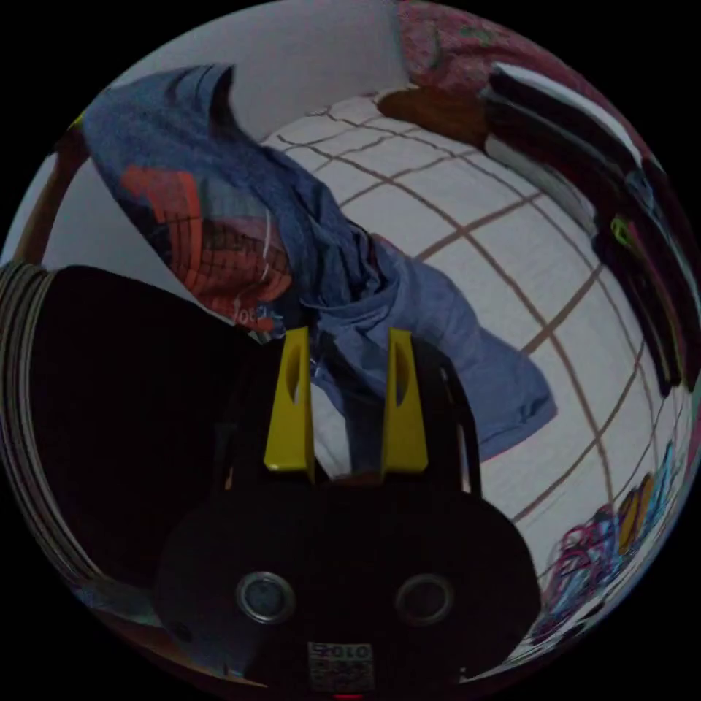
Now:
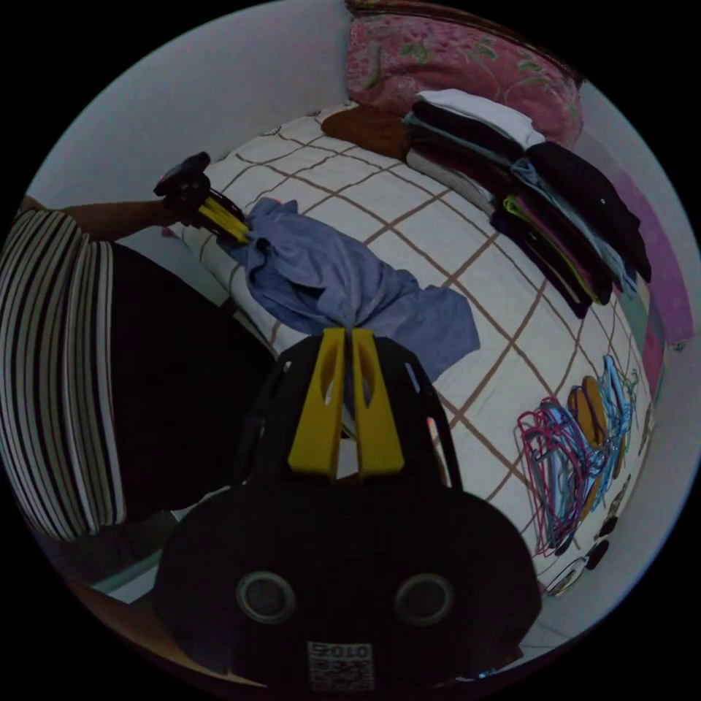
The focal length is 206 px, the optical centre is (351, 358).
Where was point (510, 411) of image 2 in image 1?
[561, 526]
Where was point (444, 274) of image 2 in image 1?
[537, 322]
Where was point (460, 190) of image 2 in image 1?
[557, 196]
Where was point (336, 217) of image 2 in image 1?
[388, 213]
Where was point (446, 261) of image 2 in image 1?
[541, 298]
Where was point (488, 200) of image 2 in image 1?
[592, 217]
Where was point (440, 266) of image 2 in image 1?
[533, 307]
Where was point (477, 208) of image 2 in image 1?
[578, 225]
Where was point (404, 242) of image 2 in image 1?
[483, 258]
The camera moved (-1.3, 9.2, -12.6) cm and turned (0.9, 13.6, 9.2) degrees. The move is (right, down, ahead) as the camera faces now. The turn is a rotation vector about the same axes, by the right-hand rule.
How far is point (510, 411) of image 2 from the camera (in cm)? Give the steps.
Match in image 1: (561, 526)
Lens distortion: too large to triangulate
Depth by eye ≈ 32.4 cm
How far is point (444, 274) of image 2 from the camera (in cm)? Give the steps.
Match in image 1: (537, 322)
Lens distortion: too large to triangulate
Depth by eye ≈ 37.4 cm
